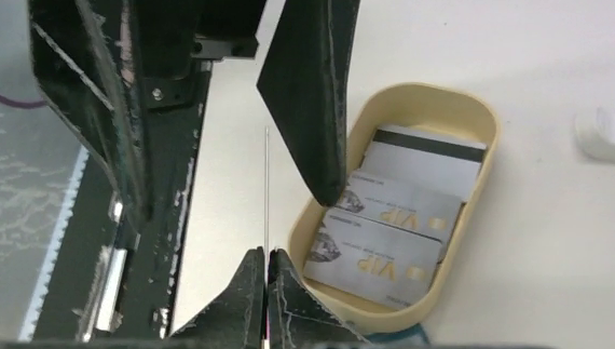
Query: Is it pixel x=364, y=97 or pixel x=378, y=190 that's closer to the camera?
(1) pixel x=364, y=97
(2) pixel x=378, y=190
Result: (2) pixel x=378, y=190
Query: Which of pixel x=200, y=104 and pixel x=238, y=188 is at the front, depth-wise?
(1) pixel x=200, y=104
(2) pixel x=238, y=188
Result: (2) pixel x=238, y=188
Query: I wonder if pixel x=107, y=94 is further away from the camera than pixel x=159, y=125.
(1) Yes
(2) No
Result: (2) No
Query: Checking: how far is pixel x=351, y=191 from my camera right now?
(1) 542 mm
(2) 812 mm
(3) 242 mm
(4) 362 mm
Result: (4) 362 mm
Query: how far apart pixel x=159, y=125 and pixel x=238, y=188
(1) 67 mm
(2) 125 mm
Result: (2) 125 mm
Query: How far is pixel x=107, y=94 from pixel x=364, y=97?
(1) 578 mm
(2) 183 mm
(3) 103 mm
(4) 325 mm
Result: (4) 325 mm
